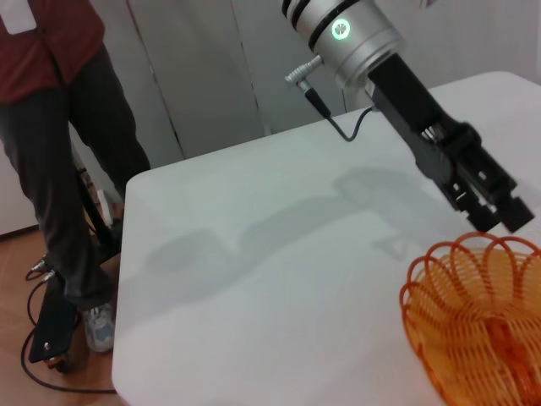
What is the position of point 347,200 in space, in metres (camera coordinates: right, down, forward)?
(0.071, -0.004, 0.508)

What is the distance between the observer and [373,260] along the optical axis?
43.0 cm

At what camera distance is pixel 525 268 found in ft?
1.187

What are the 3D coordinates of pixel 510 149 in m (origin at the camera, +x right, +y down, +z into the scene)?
(0.241, -0.057, 0.532)

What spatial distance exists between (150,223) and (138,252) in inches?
1.81

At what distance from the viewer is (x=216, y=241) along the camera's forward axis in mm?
493

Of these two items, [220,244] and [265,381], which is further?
[220,244]

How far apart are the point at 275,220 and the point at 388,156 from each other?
154 millimetres

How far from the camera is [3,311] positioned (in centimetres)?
116.4

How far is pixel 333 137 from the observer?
2.038 feet

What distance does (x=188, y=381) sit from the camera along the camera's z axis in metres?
0.362

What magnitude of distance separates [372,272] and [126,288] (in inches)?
8.54

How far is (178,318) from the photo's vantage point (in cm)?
41.5

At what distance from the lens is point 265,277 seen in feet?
1.435

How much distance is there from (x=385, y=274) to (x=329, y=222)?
0.090 metres

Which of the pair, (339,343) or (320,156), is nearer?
(339,343)
